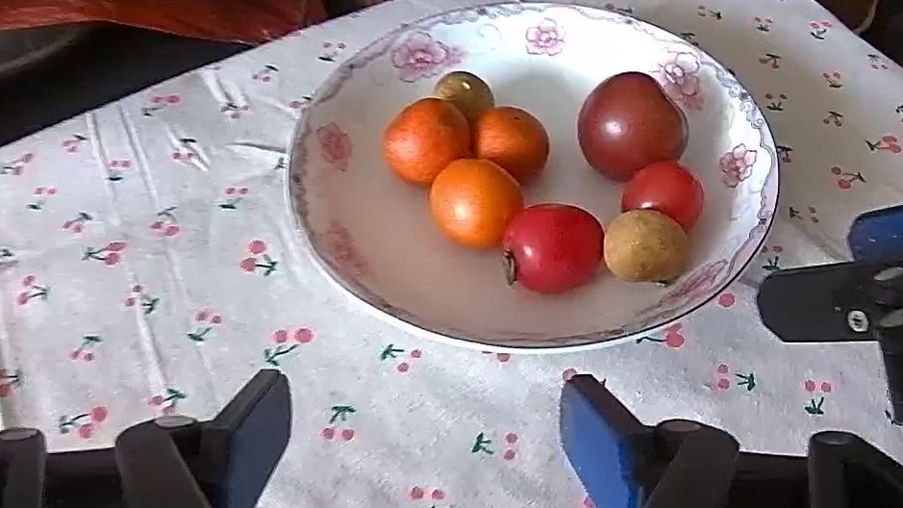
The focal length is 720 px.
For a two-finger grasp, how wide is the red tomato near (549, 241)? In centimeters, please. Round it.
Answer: Just about 3 cm.
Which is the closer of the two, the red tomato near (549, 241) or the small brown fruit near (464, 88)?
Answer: the red tomato
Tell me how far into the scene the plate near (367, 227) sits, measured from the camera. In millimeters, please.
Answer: Approximately 265 mm.
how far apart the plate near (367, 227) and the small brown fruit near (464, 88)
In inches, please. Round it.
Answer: Around 3 in.
